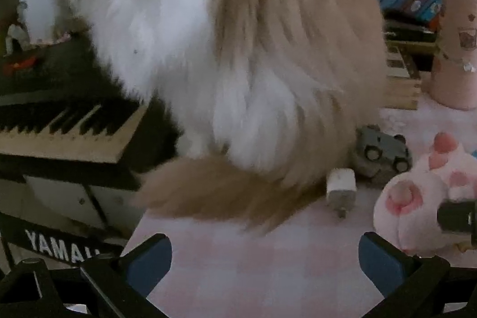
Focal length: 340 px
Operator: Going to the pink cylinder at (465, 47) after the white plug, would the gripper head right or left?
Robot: Right
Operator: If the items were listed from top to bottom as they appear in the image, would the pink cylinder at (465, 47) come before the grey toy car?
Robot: Yes
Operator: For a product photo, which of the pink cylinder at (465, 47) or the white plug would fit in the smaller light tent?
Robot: The white plug
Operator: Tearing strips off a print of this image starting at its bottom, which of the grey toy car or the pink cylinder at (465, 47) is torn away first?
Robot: The grey toy car
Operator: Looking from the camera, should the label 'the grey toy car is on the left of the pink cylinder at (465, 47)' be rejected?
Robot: No
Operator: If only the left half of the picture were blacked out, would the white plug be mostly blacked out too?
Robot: No
